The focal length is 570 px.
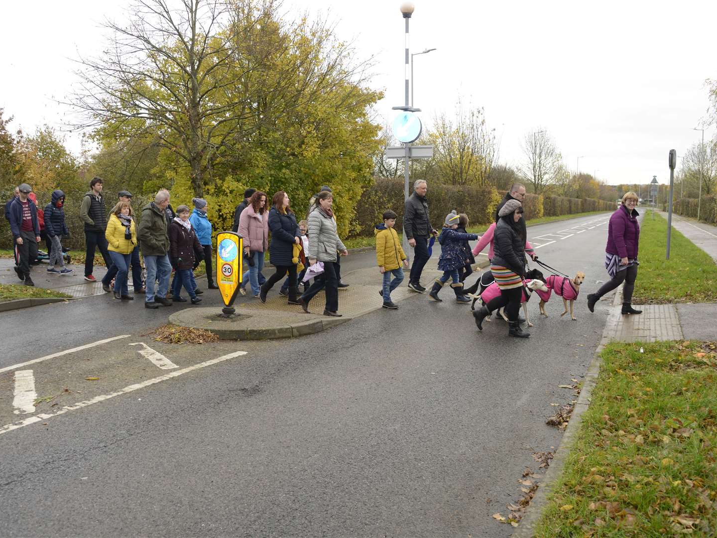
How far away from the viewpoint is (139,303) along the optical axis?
9991mm

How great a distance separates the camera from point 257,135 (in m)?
16.3

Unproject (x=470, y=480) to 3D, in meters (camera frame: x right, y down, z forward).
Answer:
(0.75, 1.41, 3.76)

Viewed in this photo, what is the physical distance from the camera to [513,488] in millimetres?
3684

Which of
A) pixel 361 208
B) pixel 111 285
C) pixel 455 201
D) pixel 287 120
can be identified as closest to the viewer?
pixel 111 285

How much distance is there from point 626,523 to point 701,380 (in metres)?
2.73

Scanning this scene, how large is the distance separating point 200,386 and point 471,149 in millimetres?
31401

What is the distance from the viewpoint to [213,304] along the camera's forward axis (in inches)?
390

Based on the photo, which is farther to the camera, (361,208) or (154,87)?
(361,208)

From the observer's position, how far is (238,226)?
10652mm

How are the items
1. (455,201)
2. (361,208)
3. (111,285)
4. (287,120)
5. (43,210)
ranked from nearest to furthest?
(111,285)
(43,210)
(287,120)
(361,208)
(455,201)

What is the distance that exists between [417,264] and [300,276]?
2.23 metres

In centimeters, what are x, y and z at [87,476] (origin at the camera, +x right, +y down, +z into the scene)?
(-177, 136, 370)

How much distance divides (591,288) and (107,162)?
16053 millimetres

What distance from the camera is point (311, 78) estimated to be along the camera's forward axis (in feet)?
58.1

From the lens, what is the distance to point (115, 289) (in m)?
10.5

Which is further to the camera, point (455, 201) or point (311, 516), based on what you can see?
point (455, 201)

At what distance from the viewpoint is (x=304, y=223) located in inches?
431

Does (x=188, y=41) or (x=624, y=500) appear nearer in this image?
(x=624, y=500)

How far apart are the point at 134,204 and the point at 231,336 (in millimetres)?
15461

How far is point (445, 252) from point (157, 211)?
4.98 meters

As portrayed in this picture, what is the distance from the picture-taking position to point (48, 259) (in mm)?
15156

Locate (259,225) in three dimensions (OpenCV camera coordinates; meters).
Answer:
(-1.80, -0.78, 10.26)
